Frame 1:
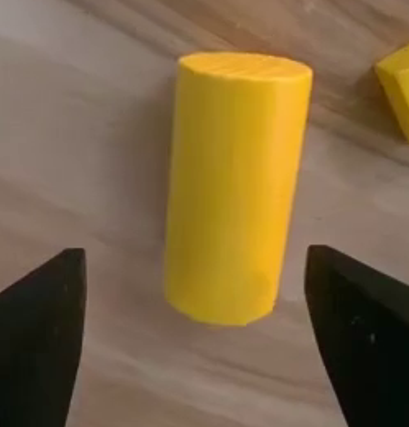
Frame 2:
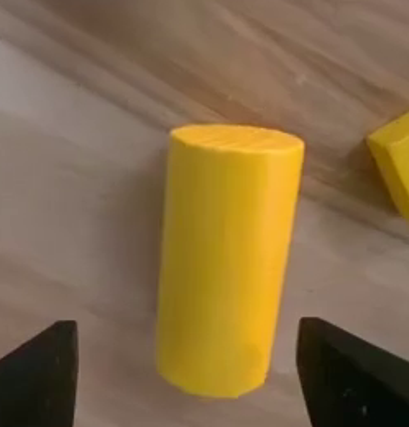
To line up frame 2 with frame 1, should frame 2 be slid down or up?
up
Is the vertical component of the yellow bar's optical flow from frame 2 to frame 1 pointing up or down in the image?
up
